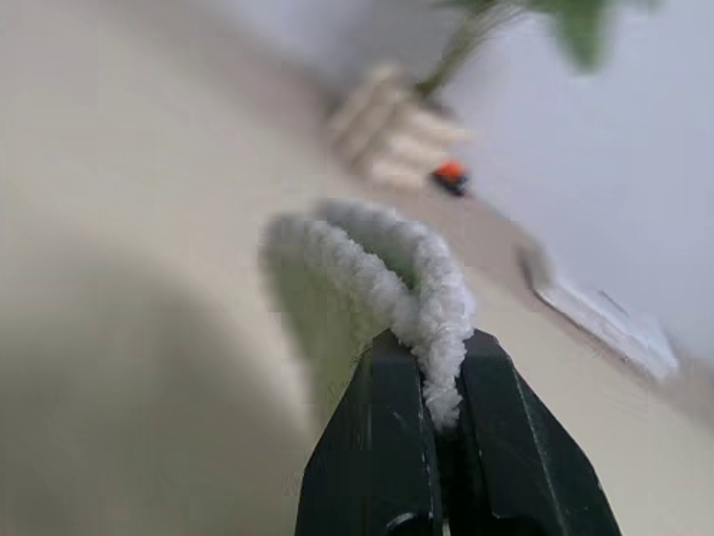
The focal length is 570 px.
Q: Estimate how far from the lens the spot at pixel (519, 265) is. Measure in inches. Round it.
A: 23 in.
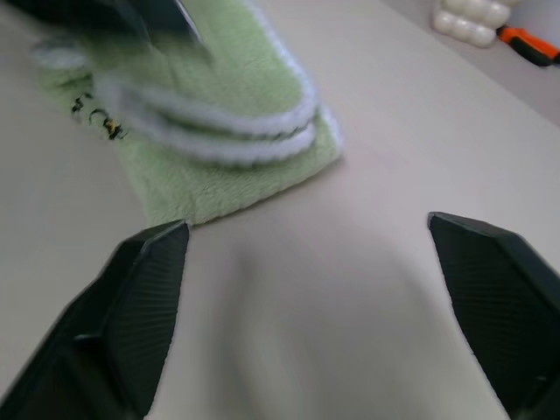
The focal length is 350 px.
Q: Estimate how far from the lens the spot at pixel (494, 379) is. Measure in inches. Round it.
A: 3 in.
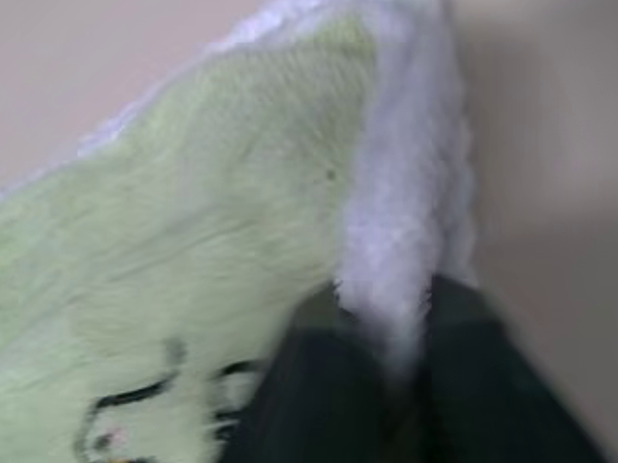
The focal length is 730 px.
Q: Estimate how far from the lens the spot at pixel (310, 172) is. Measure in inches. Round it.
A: 5 in.
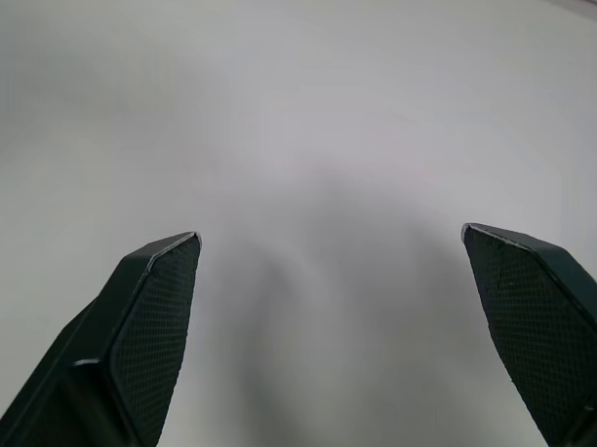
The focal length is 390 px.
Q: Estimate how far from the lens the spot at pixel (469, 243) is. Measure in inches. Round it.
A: 4 in.
